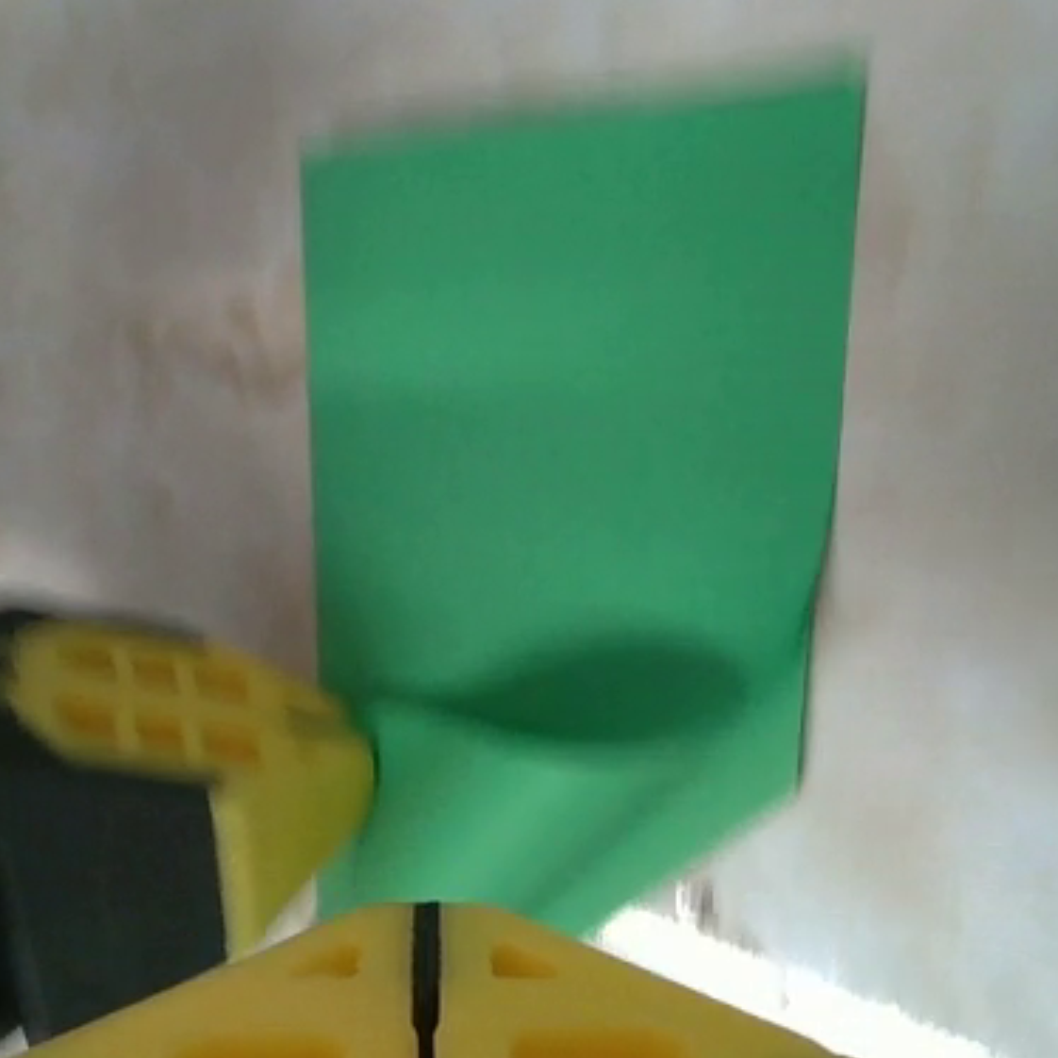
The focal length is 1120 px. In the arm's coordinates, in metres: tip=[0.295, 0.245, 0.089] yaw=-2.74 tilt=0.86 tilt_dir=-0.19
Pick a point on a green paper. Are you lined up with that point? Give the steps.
Green paper: at (578, 309)
Spot straight below the gripper: (819, 799)
Offset right in the image ≈ -0.037 m
Offset up in the image ≈ 0.069 m
Image right, in the arm's axes = (cos(yaw), sin(yaw)) = (cos(-2.74), sin(-2.74)) = (-0.920, -0.391)
Image up, in the arm's axes = (-sin(yaw), cos(yaw)) = (0.391, -0.920)
Move = offset right · image right + offset up · image up = -0.037 · (-0.920, -0.391) + 0.069 · (0.391, -0.920) = (0.061, -0.049) m
Goal = tip + move = (0.295, 0.245) + (0.061, -0.049) = (0.356, 0.196) m
Length of the move = √(0.061² + (-0.049)²) = 0.078 m
Lined up (within 0.02 m)? 0.078 ≥ 0.02, so no
